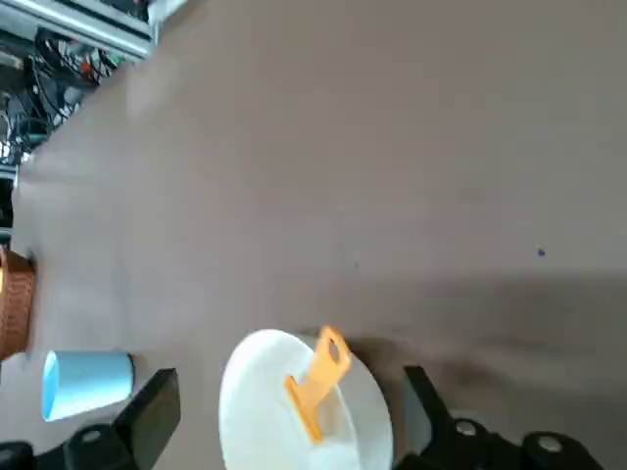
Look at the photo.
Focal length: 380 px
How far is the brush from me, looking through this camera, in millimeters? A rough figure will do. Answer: 202
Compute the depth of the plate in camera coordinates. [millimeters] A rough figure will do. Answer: 245
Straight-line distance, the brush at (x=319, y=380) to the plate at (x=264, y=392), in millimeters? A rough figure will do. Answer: 61
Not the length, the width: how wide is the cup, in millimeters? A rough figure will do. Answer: 68
